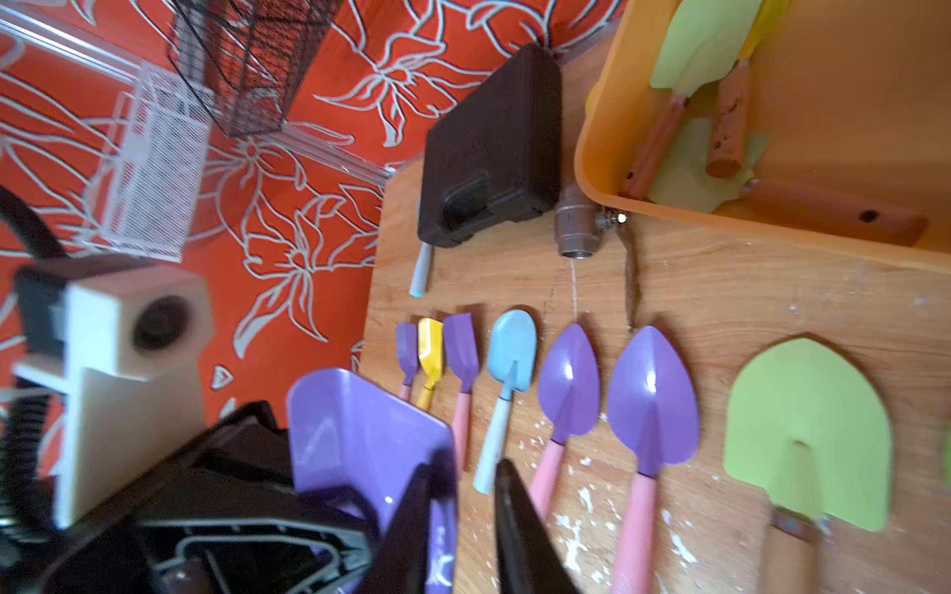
Seen from the camera, does reaching the yellow handle seen at (427, 397) from its left put the hand between the brown handle seen at (728, 139) and the yellow handle seen at (427, 397)?
Answer: no
Suppose the brown handle seen at (728, 139) gets towed away from the yellow handle seen at (427, 397). Which side of the brown handle seen at (728, 139) is at the front, right or left?
Answer: right
Measuring sideways from the shallow yellow-orange plastic storage box seen at (850, 108), which edge of the frame, left or right, could a ruler reach in the shortest distance?
Answer: right
